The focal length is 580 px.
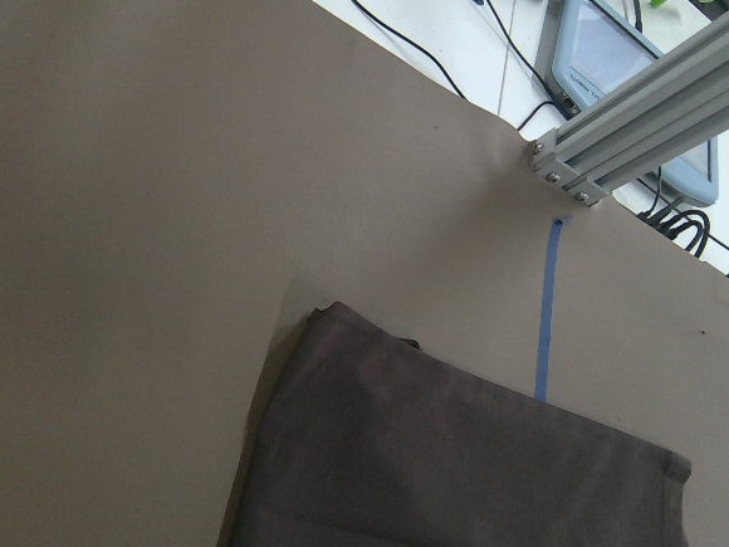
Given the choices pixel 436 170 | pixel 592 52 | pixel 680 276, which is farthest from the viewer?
pixel 592 52

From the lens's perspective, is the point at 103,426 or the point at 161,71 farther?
the point at 161,71

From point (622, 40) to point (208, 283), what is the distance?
2.413ft

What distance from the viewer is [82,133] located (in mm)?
293

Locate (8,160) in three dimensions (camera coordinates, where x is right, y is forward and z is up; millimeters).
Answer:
(-165, 271, 52)

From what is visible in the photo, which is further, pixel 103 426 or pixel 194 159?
pixel 194 159

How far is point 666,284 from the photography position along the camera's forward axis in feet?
1.682

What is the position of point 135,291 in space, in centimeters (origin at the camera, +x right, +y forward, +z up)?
(-11.0, 28.0, -0.8)

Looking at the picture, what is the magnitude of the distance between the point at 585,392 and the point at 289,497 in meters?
0.235

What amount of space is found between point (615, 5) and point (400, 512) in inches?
33.86

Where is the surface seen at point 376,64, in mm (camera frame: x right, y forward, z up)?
(8, 418, 148)

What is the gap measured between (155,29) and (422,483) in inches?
11.72

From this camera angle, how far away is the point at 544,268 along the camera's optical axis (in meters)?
0.436

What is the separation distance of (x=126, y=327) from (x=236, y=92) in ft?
0.516

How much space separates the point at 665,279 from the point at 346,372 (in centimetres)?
33.9

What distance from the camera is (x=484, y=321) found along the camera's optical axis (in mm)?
388

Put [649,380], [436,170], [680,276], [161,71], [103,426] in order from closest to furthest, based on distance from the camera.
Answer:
[103,426] < [161,71] < [436,170] < [649,380] < [680,276]

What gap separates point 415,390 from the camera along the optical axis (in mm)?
341

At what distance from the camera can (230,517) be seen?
0.267m

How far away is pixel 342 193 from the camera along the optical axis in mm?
364

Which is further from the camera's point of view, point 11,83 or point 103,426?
point 11,83

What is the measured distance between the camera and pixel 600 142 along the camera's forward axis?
0.425m

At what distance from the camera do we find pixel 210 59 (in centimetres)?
34.7
